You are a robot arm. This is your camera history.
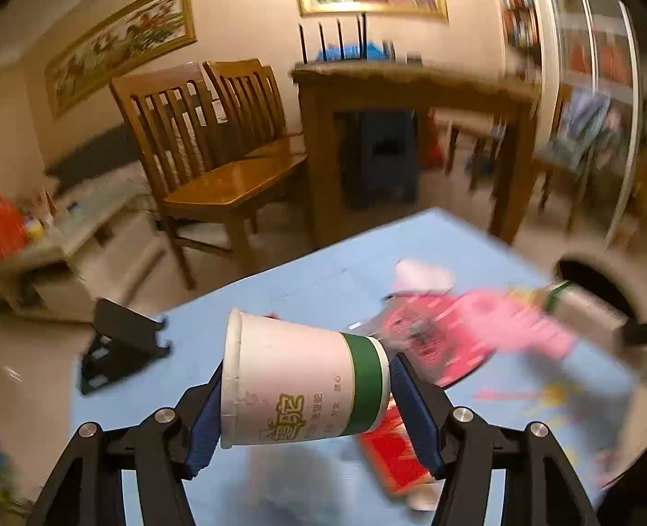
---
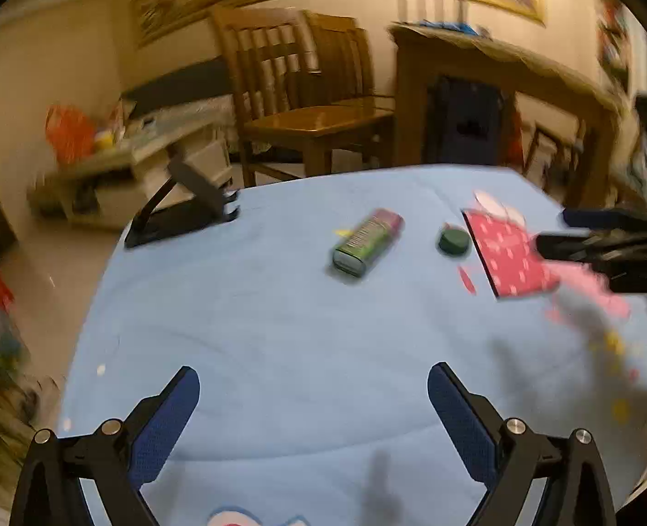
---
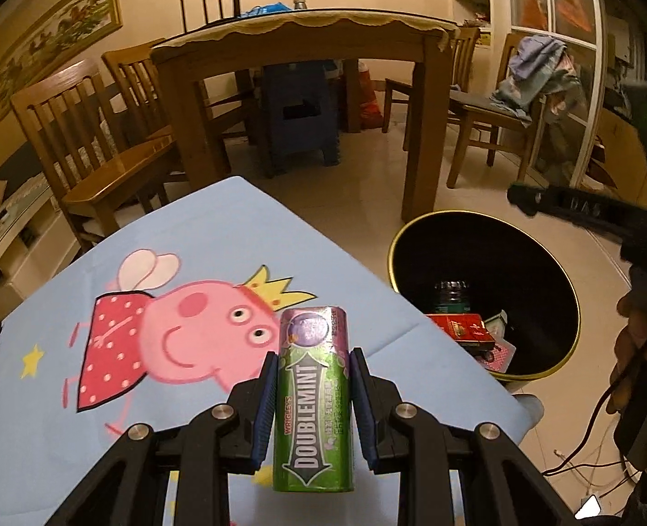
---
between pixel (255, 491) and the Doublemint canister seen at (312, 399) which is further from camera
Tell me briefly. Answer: My answer is pixel (255, 491).
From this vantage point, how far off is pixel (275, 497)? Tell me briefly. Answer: Somewhere near 11.0 cm.
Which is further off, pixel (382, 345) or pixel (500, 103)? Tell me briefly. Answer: Probably pixel (500, 103).
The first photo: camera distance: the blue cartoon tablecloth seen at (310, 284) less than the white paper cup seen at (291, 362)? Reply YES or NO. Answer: NO
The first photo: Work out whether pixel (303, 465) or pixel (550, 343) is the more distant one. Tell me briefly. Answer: Pixel (550, 343), by depth.
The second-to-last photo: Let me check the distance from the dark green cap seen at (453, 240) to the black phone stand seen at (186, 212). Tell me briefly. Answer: My estimate is 30.1 cm.
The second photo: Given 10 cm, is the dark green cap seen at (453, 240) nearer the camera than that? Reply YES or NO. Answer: NO
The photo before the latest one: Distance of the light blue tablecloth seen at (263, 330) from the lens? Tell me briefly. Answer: Its depth is about 19.6 cm.
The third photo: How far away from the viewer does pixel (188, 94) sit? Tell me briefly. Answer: Approximately 61.5 cm.
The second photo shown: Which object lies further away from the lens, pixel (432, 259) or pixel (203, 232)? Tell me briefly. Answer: It would be pixel (203, 232).
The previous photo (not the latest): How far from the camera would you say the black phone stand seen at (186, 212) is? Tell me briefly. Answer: 31.4 cm, roughly.
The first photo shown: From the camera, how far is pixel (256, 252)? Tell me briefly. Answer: 128.8 cm from the camera.
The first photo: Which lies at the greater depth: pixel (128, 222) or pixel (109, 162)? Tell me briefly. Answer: Pixel (109, 162), I'd say.
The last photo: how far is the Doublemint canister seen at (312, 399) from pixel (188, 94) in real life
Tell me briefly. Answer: About 82.7 cm, straight-line.
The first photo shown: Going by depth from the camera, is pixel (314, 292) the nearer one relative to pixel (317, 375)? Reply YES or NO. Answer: NO
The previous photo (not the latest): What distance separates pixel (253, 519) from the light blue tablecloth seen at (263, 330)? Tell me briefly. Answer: The distance is about 13.0 cm.
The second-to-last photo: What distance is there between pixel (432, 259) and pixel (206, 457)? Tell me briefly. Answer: roughly 24.0 cm
